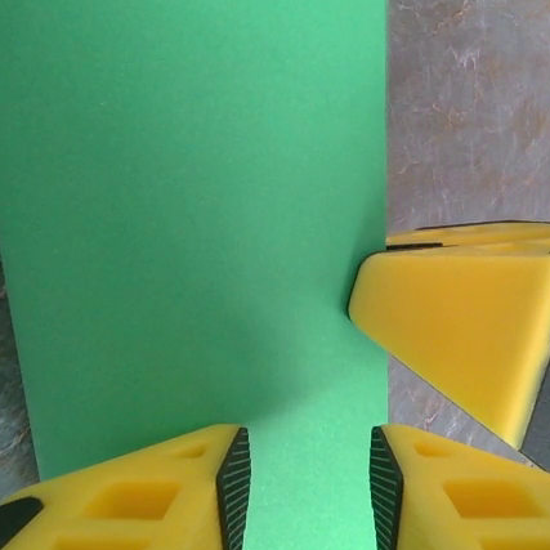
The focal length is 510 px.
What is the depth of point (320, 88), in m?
0.10
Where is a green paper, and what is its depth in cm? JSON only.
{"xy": [182, 102], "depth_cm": 8.5}
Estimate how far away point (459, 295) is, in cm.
9.2
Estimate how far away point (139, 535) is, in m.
0.06
